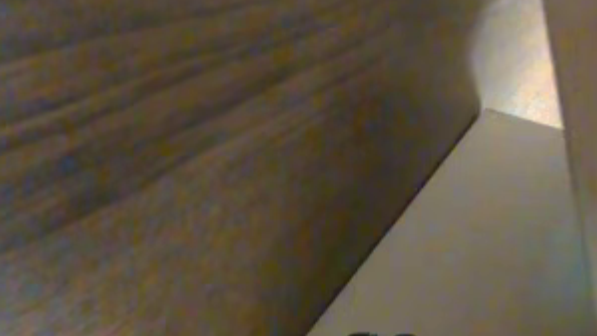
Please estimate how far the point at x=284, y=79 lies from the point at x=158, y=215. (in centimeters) 3.9 cm
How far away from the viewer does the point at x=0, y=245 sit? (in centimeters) 8.9 cm
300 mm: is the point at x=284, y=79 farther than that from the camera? No
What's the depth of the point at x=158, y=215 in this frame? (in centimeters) 11.3 cm
